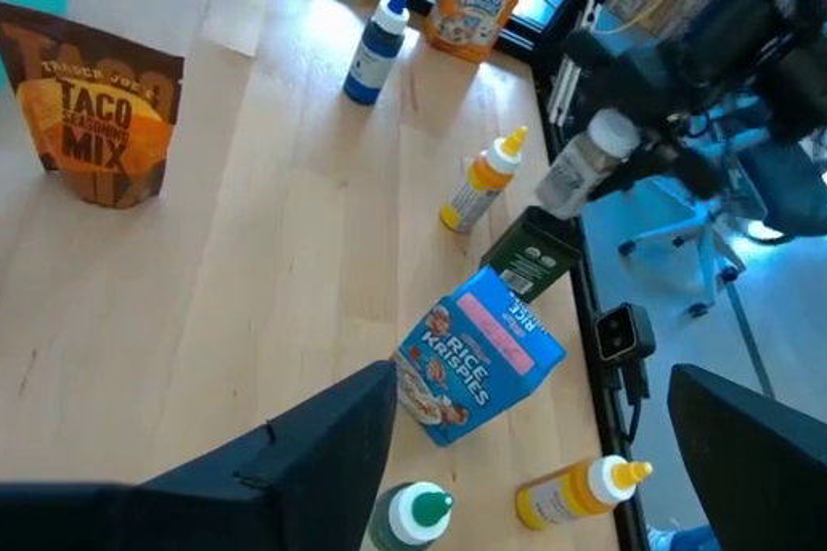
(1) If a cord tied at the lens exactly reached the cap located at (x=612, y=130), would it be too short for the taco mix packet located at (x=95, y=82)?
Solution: No
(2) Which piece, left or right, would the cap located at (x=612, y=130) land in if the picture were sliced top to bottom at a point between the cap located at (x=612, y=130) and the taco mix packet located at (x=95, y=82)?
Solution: Right
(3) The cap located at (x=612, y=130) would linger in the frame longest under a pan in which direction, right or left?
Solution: Right
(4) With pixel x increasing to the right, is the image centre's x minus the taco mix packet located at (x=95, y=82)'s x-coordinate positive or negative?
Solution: Positive
